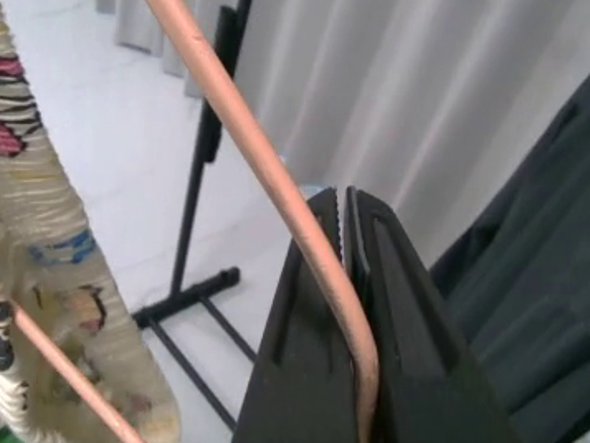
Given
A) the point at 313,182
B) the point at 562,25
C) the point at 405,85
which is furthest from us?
the point at 313,182

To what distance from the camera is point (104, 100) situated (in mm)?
1817

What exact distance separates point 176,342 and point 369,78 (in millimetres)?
870

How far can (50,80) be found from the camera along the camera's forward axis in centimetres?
181.1

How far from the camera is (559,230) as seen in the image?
22.26 inches

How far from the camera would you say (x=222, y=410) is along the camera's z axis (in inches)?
44.82

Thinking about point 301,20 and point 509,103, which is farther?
point 301,20

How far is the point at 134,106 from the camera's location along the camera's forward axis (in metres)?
1.831

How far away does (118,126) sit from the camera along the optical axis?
1.736 metres

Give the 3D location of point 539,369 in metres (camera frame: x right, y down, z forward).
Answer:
(0.218, 0.132, 0.475)

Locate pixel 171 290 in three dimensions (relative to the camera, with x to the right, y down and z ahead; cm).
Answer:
(-28.9, 15.9, 124.5)

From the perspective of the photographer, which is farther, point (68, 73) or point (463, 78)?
point (68, 73)

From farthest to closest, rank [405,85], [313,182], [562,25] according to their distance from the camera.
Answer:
[313,182] > [405,85] > [562,25]

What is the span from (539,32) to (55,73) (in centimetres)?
154.0

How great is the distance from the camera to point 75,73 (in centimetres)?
188.0

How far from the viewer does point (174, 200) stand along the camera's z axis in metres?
1.560

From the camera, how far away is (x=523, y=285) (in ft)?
1.966

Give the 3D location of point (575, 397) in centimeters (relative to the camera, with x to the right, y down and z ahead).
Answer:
(23.3, 14.6, 44.0)

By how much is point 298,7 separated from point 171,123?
59.2 centimetres

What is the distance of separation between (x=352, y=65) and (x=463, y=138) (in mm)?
388

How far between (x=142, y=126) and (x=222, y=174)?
32.0 centimetres

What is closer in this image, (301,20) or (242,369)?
(242,369)

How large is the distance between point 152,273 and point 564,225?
103.4 centimetres
